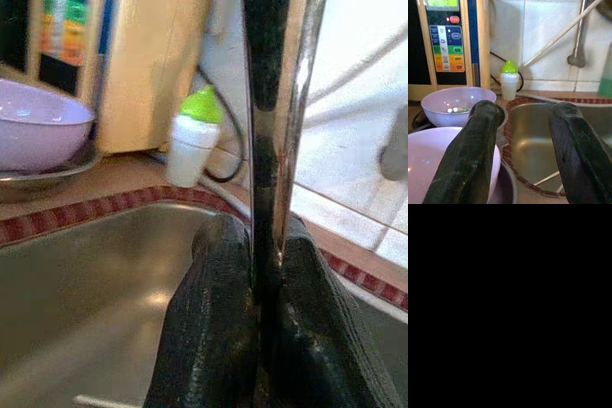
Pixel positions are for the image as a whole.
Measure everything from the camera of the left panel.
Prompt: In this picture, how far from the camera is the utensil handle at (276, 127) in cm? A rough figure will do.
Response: Approximately 6cm.

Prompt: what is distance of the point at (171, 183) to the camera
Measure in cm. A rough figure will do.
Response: 41cm or so.

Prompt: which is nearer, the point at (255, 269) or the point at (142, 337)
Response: The point at (255, 269) is closest.

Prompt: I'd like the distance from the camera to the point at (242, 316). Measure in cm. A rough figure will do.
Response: About 6cm from the camera.

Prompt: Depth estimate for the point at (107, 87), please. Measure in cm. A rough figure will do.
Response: Looks like 35cm.

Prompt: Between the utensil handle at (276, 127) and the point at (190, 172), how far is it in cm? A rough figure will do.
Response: About 35cm, straight-line.

